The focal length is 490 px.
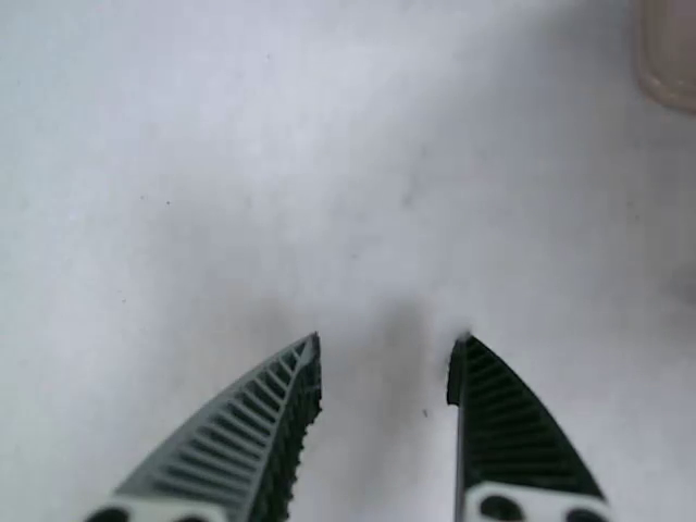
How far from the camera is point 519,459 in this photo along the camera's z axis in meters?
0.078

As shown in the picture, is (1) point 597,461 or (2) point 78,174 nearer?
(1) point 597,461

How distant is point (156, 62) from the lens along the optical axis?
7.83 inches

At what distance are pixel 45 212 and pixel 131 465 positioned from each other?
108 millimetres

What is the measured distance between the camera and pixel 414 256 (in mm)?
146

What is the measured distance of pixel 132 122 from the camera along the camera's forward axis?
19.5cm

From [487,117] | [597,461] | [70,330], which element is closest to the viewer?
[597,461]

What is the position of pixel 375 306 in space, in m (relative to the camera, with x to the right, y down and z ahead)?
(0.008, 0.014, 0.147)

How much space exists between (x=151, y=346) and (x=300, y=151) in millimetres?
84

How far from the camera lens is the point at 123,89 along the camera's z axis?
201 millimetres

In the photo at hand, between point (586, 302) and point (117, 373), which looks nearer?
point (586, 302)

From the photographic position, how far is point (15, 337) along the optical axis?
0.189 metres

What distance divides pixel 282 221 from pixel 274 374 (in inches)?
2.57

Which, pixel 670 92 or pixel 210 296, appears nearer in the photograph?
pixel 670 92

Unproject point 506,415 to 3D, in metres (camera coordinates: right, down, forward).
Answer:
(0.028, 0.028, 0.088)

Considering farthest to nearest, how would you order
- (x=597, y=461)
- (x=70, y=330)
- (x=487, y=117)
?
(x=70, y=330), (x=487, y=117), (x=597, y=461)

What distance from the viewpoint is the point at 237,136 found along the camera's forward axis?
177mm

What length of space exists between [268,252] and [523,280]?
80mm

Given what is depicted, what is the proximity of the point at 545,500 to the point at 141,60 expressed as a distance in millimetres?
208

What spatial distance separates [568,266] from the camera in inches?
5.22

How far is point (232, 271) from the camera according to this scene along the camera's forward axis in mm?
166

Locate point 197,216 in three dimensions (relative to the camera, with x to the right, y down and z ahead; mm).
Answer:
(-53, -15, 175)

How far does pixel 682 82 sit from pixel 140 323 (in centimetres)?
17.9
